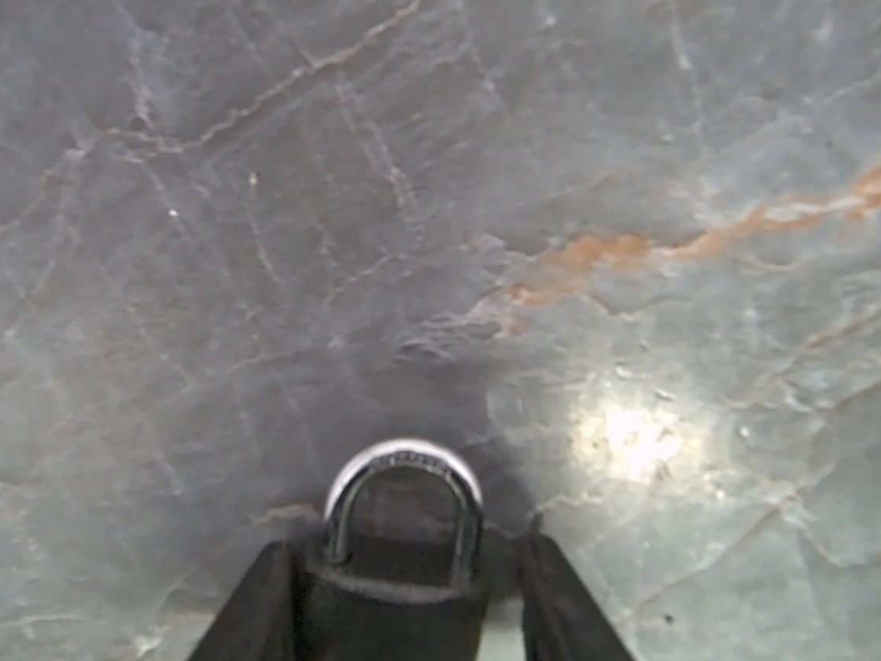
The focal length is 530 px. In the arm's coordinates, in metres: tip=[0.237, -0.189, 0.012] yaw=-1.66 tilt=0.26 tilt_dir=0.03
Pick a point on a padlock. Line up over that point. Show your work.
Padlock: at (392, 599)
Spot straight below the gripper: (395, 579)
Error right in the picture ≈ 0.000 m
Error up in the picture ≈ 0.003 m
Picture right, in the arm's axes = (cos(yaw), sin(yaw)) = (cos(-1.66), sin(-1.66)) = (-0.089, -0.996)
Picture up, in the arm's axes = (-sin(yaw), cos(yaw)) = (0.996, -0.089)
Move = error right × picture right + error up × picture up = 0.000 × (-0.089, -0.996) + 0.003 × (0.996, -0.089) = (0.003, 0.000) m
Goal = tip + move = (0.237, -0.189) + (0.003, 0.000) = (0.240, -0.189) m
Distance to move = √(0.003² + 0.000²) = 0.003 m
Lined up before moving (within 0.02 m)? 0.003 < 0.02, so yes
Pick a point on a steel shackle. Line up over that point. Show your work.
Steel shackle: at (402, 452)
Spot straight below the gripper: (395, 579)
Error right in the picture ≈ 0.001 m
Error up in the picture ≈ 0.021 m
Picture right, in the arm's axes = (cos(yaw), sin(yaw)) = (cos(-1.66), sin(-1.66)) = (-0.089, -0.996)
Picture up, in the arm's axes = (-sin(yaw), cos(yaw)) = (0.996, -0.089)
Move = error right × picture right + error up × picture up = 0.001 × (-0.089, -0.996) + 0.021 × (0.996, -0.089) = (0.021, -0.003) m
Goal = tip + move = (0.237, -0.189) + (0.021, -0.003) = (0.258, -0.192) m
Distance to move = √(0.021² + (-0.003)²) = 0.021 m
Lined up before moving (within 0.02 m)? 0.021 ≥ 0.02, so no
